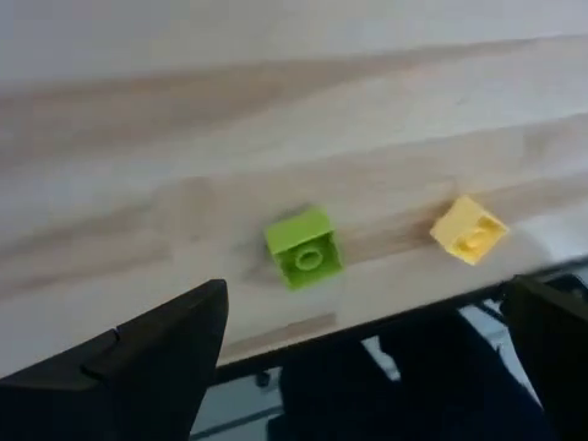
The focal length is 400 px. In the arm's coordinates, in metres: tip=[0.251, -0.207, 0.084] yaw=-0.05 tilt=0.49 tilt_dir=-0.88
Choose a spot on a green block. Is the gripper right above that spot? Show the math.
Green block: at (304, 249)
Spot straight below the gripper: (279, 135)
Gap right in the image ≈ 0.002 m
Gap up in the image ≈ -0.051 m
Image right, in the arm's axes = (cos(yaw), sin(yaw)) = (cos(-0.05), sin(-0.05)) = (0.999, -0.050)
Image up, in the arm's axes = (-sin(yaw), cos(yaw)) = (0.050, 0.999)
Move = gap right × image right + gap up × image up = 0.002 × (0.999, -0.050) + (-0.051) × (0.050, 0.999) = (-0.001, -0.051) m
New position = tip + move = (0.251, -0.207) + (-0.001, -0.051) = (0.250, -0.258) m
Length of the move = √((-0.001)² + (-0.051)²) = 0.051 m
Lined up (within 0.02 m)? 0.051 ≥ 0.02, so no
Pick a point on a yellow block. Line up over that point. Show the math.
Yellow block: at (468, 230)
Spot straight below the gripper: (279, 135)
Gap right in the image ≈ 0.103 m
Gap up in the image ≈ -0.070 m
Image right, in the arm's axes = (cos(yaw), sin(yaw)) = (cos(-0.05), sin(-0.05)) = (0.999, -0.050)
Image up, in the arm's axes = (-sin(yaw), cos(yaw)) = (0.050, 0.999)
Move = gap right × image right + gap up × image up = 0.103 × (0.999, -0.050) + (-0.070) × (0.050, 0.999) = (0.099, -0.075) m
New position = tip + move = (0.251, -0.207) + (0.099, -0.075) = (0.350, -0.282) m
Length of the move = √(0.099² + (-0.075)²) = 0.124 m
Lined up already (within 0.02 m)? 0.124 ≥ 0.02, so no
